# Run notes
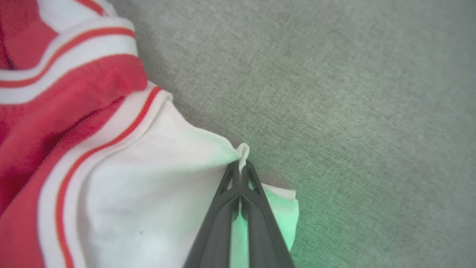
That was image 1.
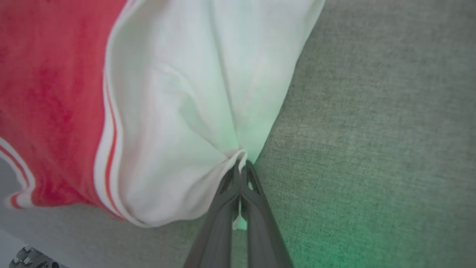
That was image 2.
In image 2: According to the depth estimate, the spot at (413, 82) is 7.0 cm from the camera.
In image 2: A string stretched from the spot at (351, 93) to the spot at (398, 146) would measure 2.8 cm.
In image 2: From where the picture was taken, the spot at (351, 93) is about 7.5 cm away.
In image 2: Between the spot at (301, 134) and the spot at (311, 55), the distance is 3.5 cm.
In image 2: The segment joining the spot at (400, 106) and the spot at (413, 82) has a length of 1.1 cm.
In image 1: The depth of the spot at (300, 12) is 10.1 cm.
